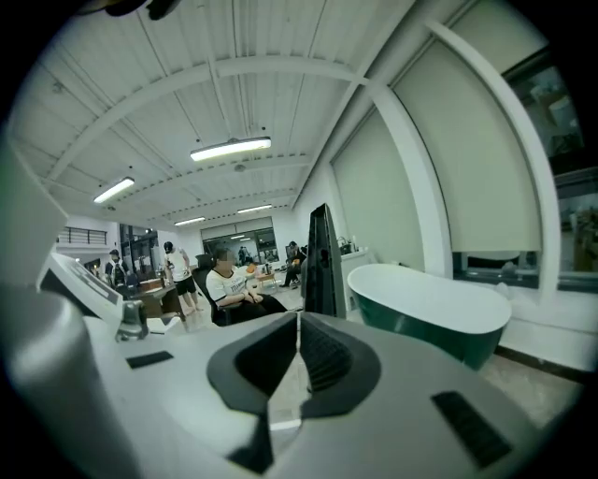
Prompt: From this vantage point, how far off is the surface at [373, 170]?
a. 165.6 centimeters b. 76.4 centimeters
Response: a. 165.6 centimeters

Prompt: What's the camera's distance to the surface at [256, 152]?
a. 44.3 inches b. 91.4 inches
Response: b. 91.4 inches

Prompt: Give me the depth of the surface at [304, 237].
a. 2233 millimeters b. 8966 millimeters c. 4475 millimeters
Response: c. 4475 millimeters

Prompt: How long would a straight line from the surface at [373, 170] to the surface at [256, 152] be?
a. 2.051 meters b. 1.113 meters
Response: a. 2.051 meters

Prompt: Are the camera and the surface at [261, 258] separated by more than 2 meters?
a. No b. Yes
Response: b. Yes

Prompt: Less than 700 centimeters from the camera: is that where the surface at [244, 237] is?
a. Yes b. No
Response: a. Yes

